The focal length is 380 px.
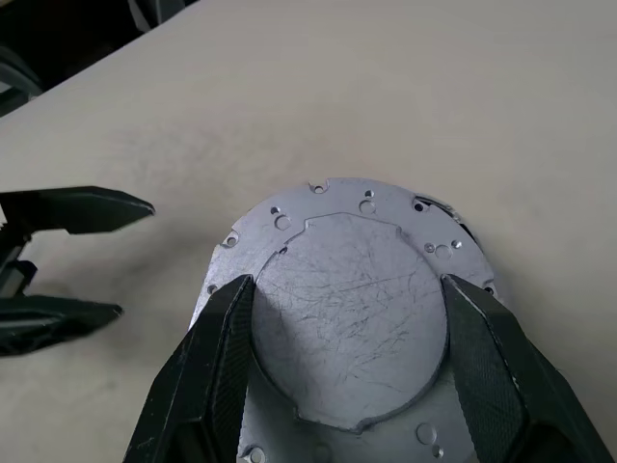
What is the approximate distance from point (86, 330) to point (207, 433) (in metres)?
0.10

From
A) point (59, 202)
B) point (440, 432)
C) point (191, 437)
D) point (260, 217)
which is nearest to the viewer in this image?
point (191, 437)

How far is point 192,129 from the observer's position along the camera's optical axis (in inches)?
13.14

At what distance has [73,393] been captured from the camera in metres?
0.20

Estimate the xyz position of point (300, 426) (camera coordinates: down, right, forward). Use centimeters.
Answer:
(4.5, -0.1, 8.8)

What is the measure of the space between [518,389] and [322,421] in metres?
0.04

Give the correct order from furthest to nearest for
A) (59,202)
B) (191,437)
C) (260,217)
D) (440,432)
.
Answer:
(59,202) > (260,217) > (440,432) > (191,437)

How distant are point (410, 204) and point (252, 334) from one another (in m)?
0.06

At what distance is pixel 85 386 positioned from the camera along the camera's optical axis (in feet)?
0.66

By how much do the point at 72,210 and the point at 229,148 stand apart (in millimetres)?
136

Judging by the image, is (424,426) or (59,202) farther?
(59,202)

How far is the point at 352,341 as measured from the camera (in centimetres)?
9.3

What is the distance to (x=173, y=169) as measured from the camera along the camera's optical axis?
0.30 meters

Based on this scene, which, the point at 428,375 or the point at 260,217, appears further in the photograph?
the point at 260,217

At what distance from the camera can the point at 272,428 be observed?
8.9 cm

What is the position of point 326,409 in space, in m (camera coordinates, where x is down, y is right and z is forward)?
(0.041, 0.005, 0.087)

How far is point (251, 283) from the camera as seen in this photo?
10.2 cm

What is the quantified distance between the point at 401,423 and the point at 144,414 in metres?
0.06

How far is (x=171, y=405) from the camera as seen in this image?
0.207ft

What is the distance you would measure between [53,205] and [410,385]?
0.18 m

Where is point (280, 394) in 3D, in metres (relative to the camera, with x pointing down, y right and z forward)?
(0.039, -0.006, 0.092)

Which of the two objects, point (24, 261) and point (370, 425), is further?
point (24, 261)

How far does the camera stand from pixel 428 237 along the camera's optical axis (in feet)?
0.36
